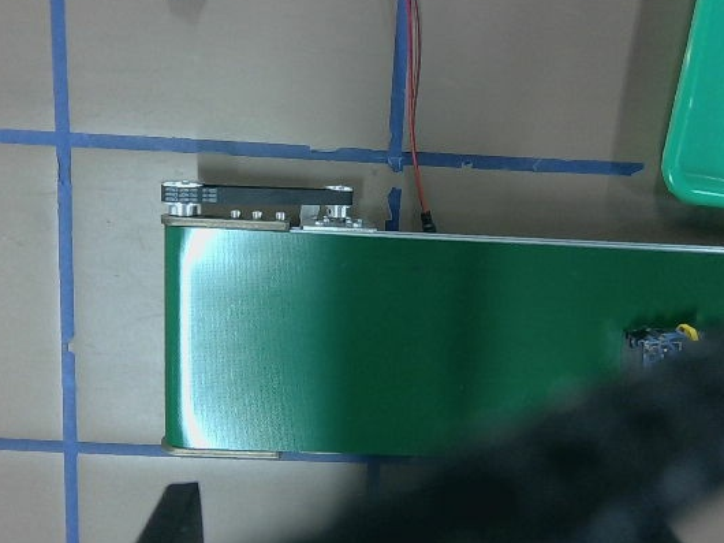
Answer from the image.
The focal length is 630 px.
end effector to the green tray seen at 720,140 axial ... 32.1cm
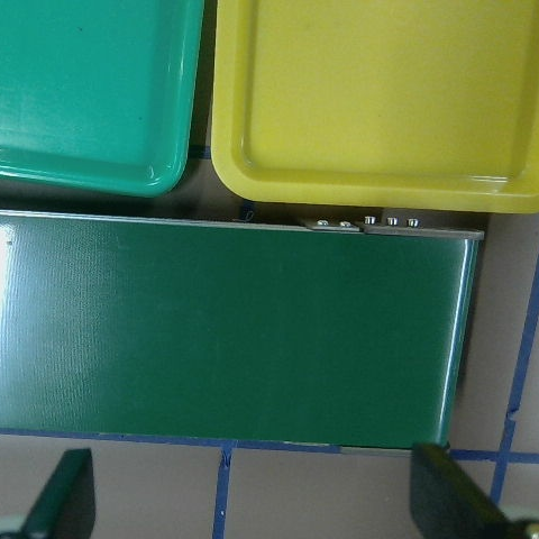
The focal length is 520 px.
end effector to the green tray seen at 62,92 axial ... 23.9cm
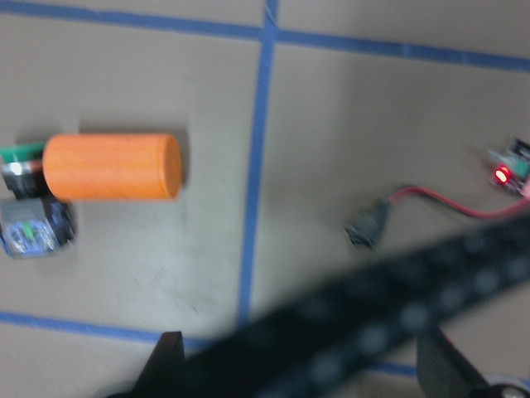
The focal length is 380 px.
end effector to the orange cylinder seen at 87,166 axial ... 10.8cm
